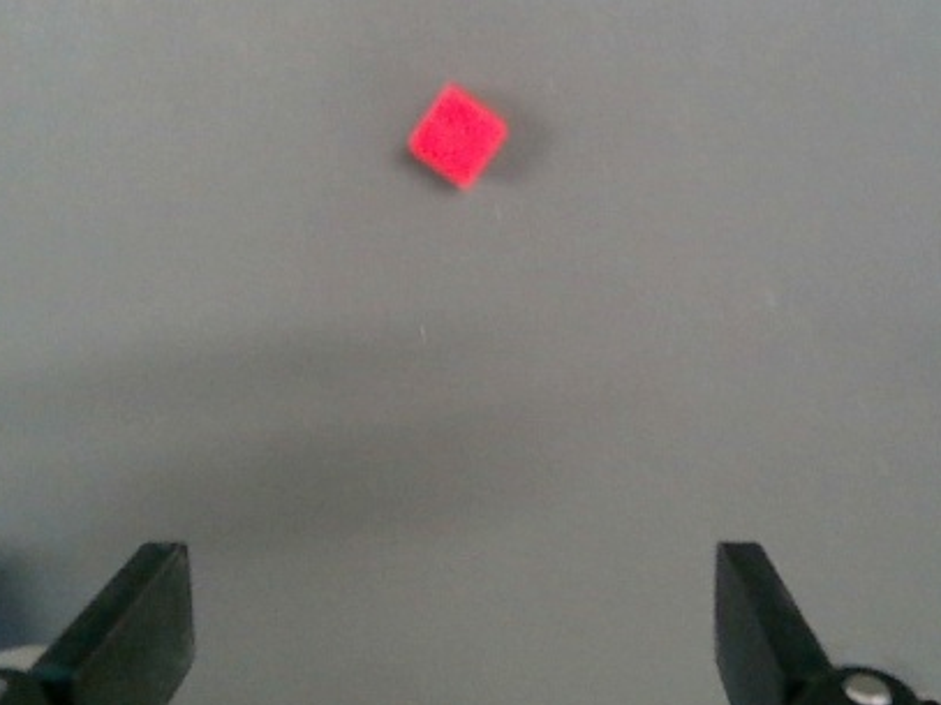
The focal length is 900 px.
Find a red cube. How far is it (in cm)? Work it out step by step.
Position in the image: (458, 135)
Edges: (434, 170), (482, 102)
Apparent size = √((482 - 434)² + (170 - 102)²) = 83 px
Real size ≈ 4.1 cm
Depth = focal length · real size / apparent size = 900 · 4.1 / 83 = 44.5 cm
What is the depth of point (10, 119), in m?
0.463
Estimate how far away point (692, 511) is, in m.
0.504
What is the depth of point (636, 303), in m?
0.481
